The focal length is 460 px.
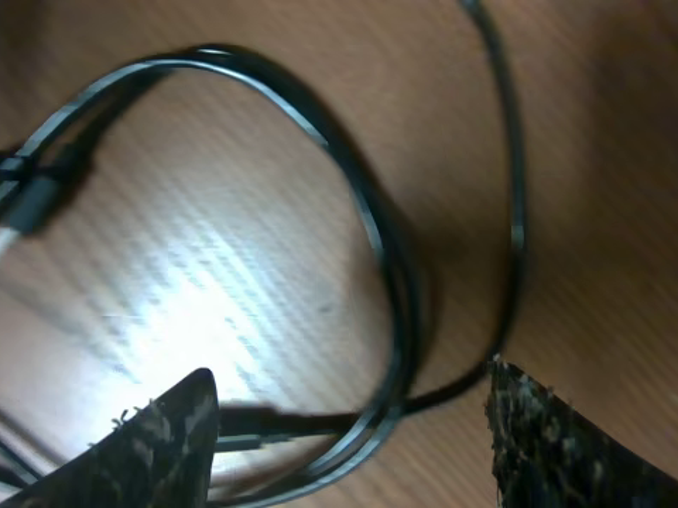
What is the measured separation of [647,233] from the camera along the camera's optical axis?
0.141m

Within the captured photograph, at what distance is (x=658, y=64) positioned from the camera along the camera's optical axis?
136 millimetres

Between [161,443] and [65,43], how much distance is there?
143mm

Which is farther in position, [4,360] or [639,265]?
[4,360]

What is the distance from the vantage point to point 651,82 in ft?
0.448

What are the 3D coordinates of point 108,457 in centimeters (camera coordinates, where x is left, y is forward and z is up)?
(3.2, 6.3, -2.8)

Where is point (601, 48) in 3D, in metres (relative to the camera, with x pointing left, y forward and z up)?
(-0.080, 0.137, 0.063)

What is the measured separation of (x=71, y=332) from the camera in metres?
0.161

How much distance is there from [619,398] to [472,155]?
92 millimetres

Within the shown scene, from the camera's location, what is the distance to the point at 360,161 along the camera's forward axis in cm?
14.7

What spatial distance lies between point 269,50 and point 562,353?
0.136m

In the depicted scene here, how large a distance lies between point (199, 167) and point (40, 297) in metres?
0.074

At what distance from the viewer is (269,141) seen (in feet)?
0.487

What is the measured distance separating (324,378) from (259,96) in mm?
95

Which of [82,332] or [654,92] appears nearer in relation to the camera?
[654,92]

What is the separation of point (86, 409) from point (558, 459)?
159 mm

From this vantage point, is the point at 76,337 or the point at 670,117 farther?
the point at 76,337

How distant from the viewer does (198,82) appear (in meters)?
0.149

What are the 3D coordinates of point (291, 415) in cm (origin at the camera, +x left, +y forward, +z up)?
(1.6, 15.7, -5.5)

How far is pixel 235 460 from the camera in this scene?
0.160 m

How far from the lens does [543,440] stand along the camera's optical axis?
69mm
